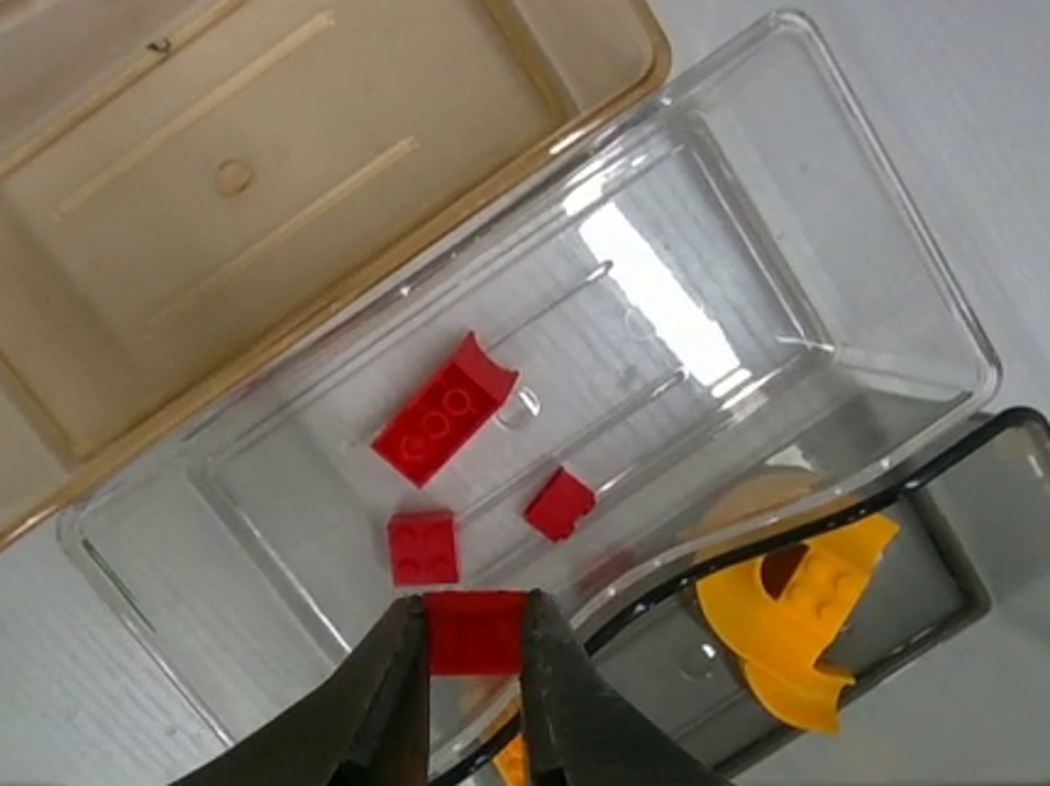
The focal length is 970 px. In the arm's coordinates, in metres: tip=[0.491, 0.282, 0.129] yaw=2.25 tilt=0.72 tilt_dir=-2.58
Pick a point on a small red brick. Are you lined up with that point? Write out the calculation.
Small red brick: at (474, 628)
Where the gripper would land if lowered straight down: (479, 617)
Gap right in the picture: about -0.001 m
Gap up in the picture: about 0.001 m
Picture right, in the arm's axes = (cos(yaw), sin(yaw)) = (cos(2.25), sin(2.25)) = (-0.628, 0.778)
Picture up, in the arm's axes = (-sin(yaw), cos(yaw)) = (-0.778, -0.628)
Move = gap right * picture right + gap up * picture up = -0.001 * (-0.628, 0.778) + 0.001 * (-0.778, -0.628) = (0.000, -0.001) m
Goal = tip + move = (0.491, 0.282) + (0.000, -0.001) = (0.491, 0.281) m
Length of the move = sqrt(0.000^2 + (-0.001)^2) = 0.001 m
Lined up (within 0.02 m)? 0.001 < 0.02, so yes
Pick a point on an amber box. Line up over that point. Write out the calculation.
Amber box: at (167, 194)
Where the gripper would land if lowered straight down: (479, 617)
Gap right in the picture: about -0.065 m
Gap up in the picture: about 0.077 m
Picture right, in the arm's axes = (cos(yaw), sin(yaw)) = (cos(2.25), sin(2.25)) = (-0.628, 0.778)
Picture up, in the arm's axes = (-sin(yaw), cos(yaw)) = (-0.778, -0.628)
Move = gap right * picture right + gap up * picture up = -0.065 * (-0.628, 0.778) + 0.077 * (-0.778, -0.628) = (-0.019, -0.099) m
Goal = tip + move = (0.491, 0.282) + (-0.019, -0.099) = (0.472, 0.183) m
Length of the move = sqrt((-0.019)^2 + (-0.099)^2) = 0.101 m
Lined up to begin with (within 0.02 m)? 0.101 >= 0.02, so no
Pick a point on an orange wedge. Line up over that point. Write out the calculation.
Orange wedge: at (802, 609)
Where the gripper would land if lowered straight down: (479, 617)
Gap right in the picture: about 0.083 m
Gap up in the picture: about -0.023 m
Picture right, in the arm's axes = (cos(yaw), sin(yaw)) = (cos(2.25), sin(2.25)) = (-0.628, 0.778)
Picture up, in the arm's axes = (-sin(yaw), cos(yaw)) = (-0.778, -0.628)
Move = gap right * picture right + gap up * picture up = 0.083 * (-0.628, 0.778) + (-0.023) * (-0.778, -0.628) = (-0.034, 0.079) m
Goal = tip + move = (0.491, 0.282) + (-0.034, 0.079) = (0.457, 0.361) m
Length of the move = sqrt((-0.034)^2 + 0.079^2) = 0.086 m
Lined up to begin with (within 0.02 m)? 0.086 >= 0.02, so no
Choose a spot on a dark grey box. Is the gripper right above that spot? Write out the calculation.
Dark grey box: at (1046, 633)
Where the gripper would land if lowered straight down: (479, 617)
Gap right in the picture: about 0.138 m
Gap up in the picture: about -0.028 m
Picture right, in the arm's axes = (cos(yaw), sin(yaw)) = (cos(2.25), sin(2.25)) = (-0.628, 0.778)
Picture up, in the arm's axes = (-sin(yaw), cos(yaw)) = (-0.778, -0.628)
Move = gap right * picture right + gap up * picture up = 0.138 * (-0.628, 0.778) + (-0.028) * (-0.778, -0.628) = (-0.065, 0.125) m
Goal = tip + move = (0.491, 0.282) + (-0.065, 0.125) = (0.426, 0.407) m
Length of the move = sqrt((-0.065)^2 + 0.125^2) = 0.141 m
Lined up (within 0.02 m)? 0.141 >= 0.02, so no
